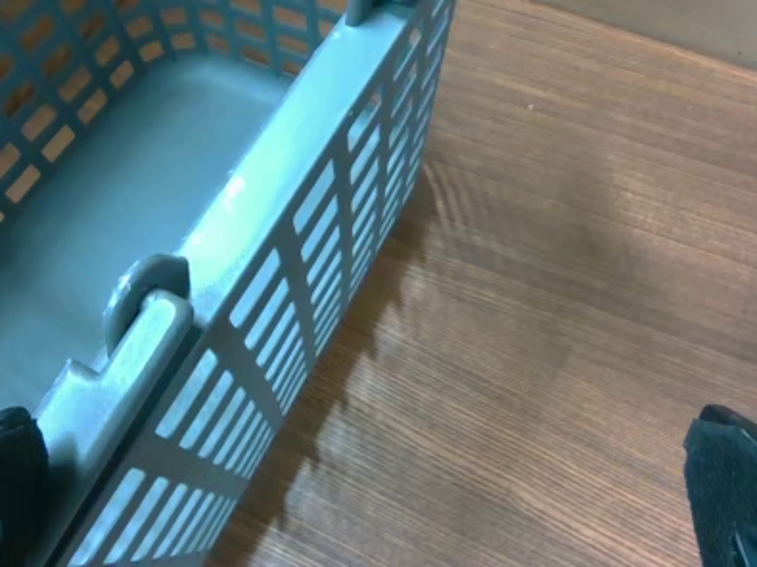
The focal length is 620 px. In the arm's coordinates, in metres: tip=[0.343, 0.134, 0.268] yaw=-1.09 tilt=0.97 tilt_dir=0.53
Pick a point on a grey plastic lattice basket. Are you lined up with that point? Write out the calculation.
Grey plastic lattice basket: at (81, 90)
Spot straight below the gripper: (400, 535)
Offset right in the image ≈ -0.219 m
Offset up in the image ≈ 0.273 m
Image right, in the arm's axes = (cos(yaw), sin(yaw)) = (cos(-1.09), sin(-1.09)) = (0.462, -0.887)
Image up, in the arm's axes = (-sin(yaw), cos(yaw)) = (0.887, 0.462)
Move = offset right × image right + offset up × image up = -0.219 × (0.462, -0.887) + 0.273 × (0.887, 0.462) = (0.141, 0.320) m
Goal = tip + move = (0.343, 0.134) + (0.141, 0.320) = (0.484, 0.454) m
Length of the move = √(0.141² + 0.320²) = 0.350 m
Lined up (within 0.02 m)? 0.350 ≥ 0.02, so no
